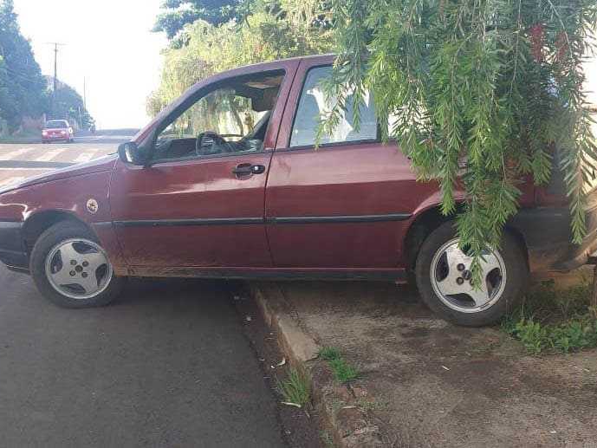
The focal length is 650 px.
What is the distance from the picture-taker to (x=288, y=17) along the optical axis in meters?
6.84

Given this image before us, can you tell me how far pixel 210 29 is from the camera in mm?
19198

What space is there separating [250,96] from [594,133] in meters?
2.84

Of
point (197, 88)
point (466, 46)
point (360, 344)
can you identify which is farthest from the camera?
point (197, 88)

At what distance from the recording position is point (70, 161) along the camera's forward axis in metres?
23.5

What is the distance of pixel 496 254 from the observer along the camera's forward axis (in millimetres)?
4262

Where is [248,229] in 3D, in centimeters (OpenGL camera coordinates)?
(-36, -4, -469)

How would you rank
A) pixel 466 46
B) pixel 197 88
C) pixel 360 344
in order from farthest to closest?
pixel 197 88
pixel 360 344
pixel 466 46

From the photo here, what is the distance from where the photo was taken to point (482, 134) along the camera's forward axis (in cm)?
273

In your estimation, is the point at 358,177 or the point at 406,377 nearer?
the point at 406,377

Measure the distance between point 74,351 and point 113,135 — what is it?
59.6 m

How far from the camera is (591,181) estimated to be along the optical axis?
329 cm

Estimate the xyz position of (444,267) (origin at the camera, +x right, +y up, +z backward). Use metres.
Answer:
(0.99, -0.29, -4.44)

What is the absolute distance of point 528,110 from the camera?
10.3 ft

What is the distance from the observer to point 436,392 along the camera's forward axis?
338cm

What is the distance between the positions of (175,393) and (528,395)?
1.93 meters

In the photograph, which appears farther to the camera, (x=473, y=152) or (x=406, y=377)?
(x=406, y=377)

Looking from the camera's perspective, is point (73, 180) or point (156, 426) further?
point (73, 180)

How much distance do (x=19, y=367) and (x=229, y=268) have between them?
1557 mm

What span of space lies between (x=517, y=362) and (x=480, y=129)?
1.60m

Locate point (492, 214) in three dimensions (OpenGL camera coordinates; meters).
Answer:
(0.95, 0.05, -3.18)

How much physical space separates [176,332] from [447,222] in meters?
2.14

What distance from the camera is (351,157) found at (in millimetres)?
4397
